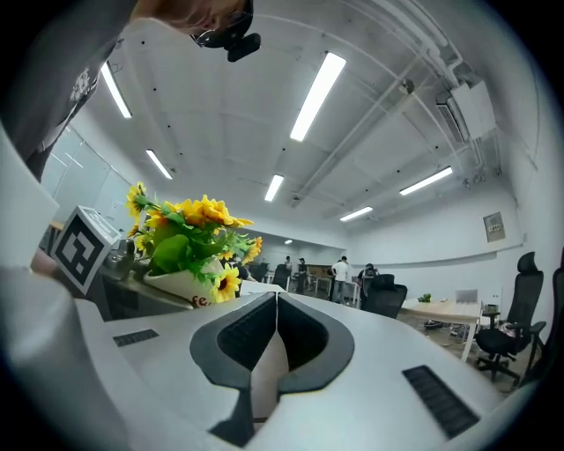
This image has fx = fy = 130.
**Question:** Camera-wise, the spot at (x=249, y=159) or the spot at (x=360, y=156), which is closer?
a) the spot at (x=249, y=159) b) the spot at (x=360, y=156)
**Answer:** b

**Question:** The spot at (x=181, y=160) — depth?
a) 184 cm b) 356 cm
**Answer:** b

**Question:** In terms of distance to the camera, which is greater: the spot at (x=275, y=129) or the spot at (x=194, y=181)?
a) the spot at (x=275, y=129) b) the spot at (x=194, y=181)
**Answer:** b

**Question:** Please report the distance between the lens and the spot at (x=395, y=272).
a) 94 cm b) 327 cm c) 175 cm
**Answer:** b

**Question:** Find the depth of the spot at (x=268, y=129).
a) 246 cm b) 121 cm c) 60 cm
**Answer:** a

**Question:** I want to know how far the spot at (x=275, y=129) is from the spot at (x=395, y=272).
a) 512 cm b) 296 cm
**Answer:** a

